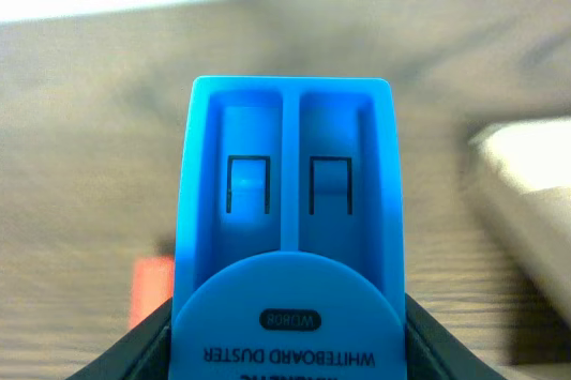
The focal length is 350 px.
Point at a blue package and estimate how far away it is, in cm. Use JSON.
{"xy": [289, 304], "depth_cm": 7.1}
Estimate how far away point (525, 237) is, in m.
0.219
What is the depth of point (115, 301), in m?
0.224
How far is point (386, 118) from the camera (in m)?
0.084
